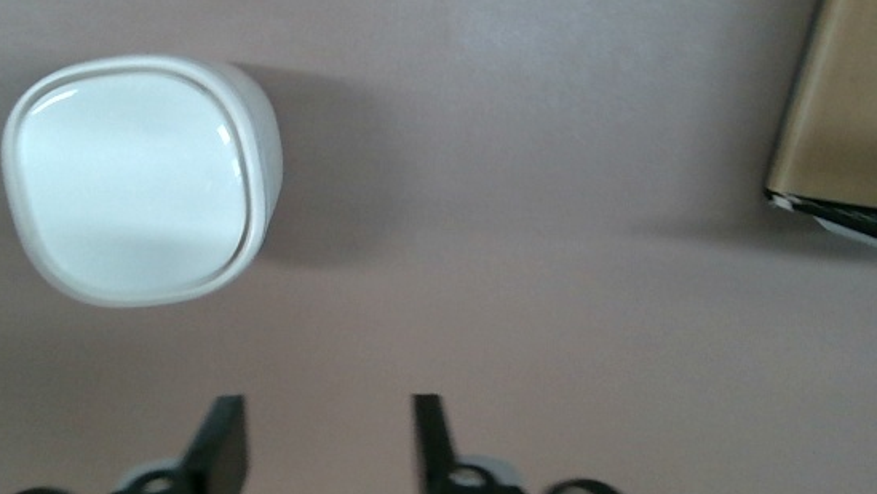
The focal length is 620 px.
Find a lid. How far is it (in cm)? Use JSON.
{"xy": [126, 159], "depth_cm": 32.2}
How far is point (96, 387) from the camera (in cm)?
50.0
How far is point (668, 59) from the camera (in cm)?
44.3
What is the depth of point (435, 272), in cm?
48.1
